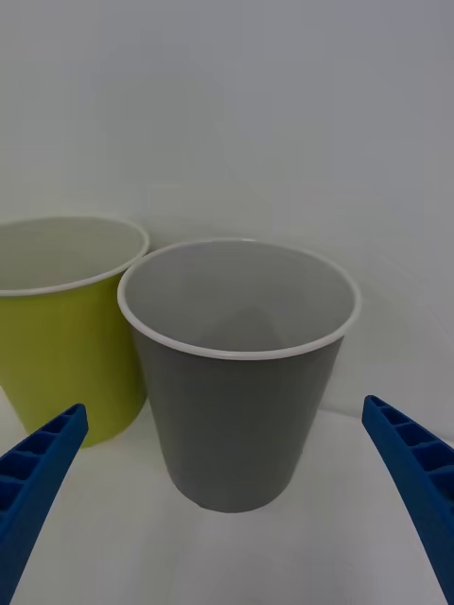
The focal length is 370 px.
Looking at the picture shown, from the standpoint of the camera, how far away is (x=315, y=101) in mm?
335

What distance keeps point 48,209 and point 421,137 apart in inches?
16.95

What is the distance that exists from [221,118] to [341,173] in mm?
130

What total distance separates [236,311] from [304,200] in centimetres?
14.4

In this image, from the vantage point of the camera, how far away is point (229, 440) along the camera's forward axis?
311mm

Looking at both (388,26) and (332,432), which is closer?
(388,26)

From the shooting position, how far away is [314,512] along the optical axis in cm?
38.4

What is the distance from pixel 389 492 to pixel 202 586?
22.1 centimetres

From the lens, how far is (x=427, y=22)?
0.287 meters

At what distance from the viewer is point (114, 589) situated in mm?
319

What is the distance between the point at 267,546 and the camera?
0.353 meters

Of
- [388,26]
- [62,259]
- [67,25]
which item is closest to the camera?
[388,26]

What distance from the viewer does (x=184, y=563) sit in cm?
33.8

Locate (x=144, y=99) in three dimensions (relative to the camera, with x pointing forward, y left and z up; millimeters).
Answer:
(384, 82, 214)

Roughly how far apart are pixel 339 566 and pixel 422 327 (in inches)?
10.02

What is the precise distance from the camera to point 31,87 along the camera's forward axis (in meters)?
0.409

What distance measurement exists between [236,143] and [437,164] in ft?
0.605

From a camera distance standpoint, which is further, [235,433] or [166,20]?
[166,20]

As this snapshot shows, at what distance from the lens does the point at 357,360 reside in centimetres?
45.9

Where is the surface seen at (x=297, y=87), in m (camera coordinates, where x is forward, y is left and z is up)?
(0.336, -0.068, 0.199)

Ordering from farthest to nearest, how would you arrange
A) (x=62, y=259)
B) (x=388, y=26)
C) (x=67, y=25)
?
(x=62, y=259) > (x=67, y=25) > (x=388, y=26)

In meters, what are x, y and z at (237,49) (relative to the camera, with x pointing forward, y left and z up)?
(0.337, -0.014, 0.235)

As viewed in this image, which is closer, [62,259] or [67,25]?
[67,25]
